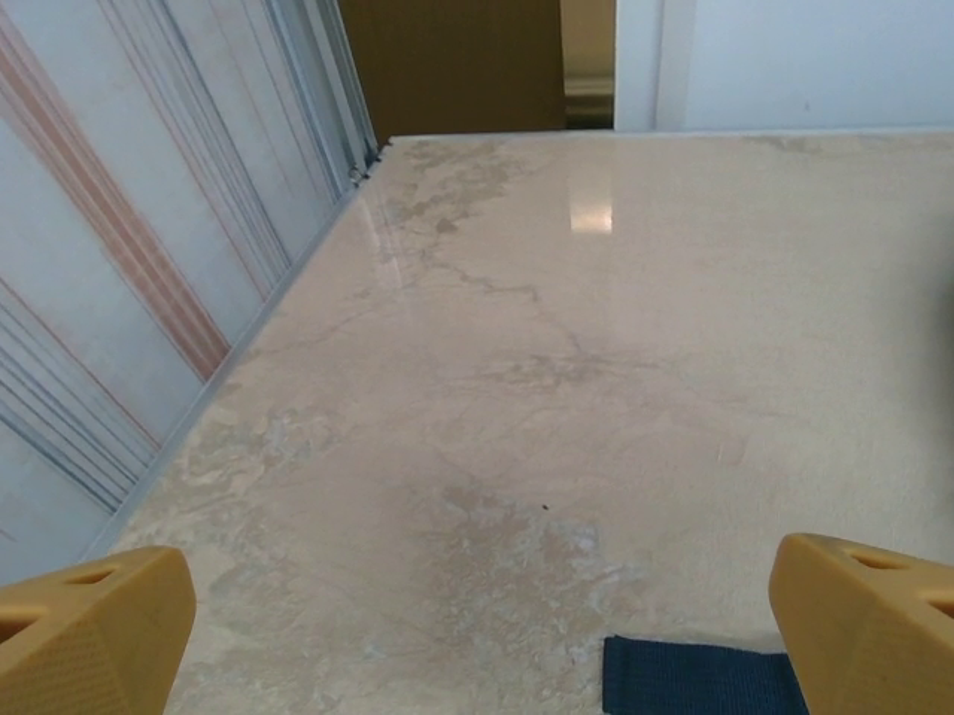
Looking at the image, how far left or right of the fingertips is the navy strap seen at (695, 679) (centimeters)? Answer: Right 7.6 cm
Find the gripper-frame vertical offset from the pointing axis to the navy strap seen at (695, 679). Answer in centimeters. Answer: Down 11.5 cm
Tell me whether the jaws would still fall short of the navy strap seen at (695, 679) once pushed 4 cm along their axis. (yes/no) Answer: Yes
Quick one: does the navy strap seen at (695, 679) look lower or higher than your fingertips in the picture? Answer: Lower
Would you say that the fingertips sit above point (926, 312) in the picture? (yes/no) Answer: No
